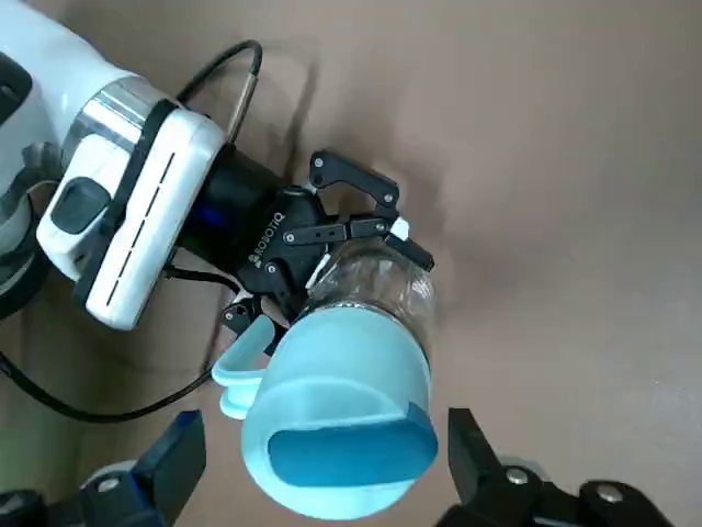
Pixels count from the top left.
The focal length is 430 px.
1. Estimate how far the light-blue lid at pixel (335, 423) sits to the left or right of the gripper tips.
3 mm right
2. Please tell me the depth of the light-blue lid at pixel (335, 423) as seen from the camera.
about 127 mm
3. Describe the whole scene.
A white robot arm with a black Robotiq gripper reaches in from the upper left and holds a clear container with a light-blue lid and handle. A black cable hangs in a loop on the left, and the background is a plain beige surface. The black fingers of the camera's own gripper show at the bottom edge.
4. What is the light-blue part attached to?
The clear container.
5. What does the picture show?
A robot arm's black gripper holding a clear container with a light-blue top, seen from another gripper's camera.
